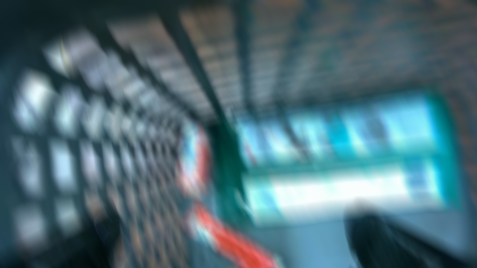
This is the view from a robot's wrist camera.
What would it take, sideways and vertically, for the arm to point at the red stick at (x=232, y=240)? 0.8 centimeters to the left; 18.6 centimeters down
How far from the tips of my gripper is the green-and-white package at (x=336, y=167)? 25.2 centimeters
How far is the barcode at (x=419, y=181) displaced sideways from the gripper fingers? 23.1 centimeters to the right
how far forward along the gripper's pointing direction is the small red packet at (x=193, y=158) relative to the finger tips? 16.1 centimeters
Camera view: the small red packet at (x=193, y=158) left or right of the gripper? left
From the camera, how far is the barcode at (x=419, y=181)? 30.6 centimeters
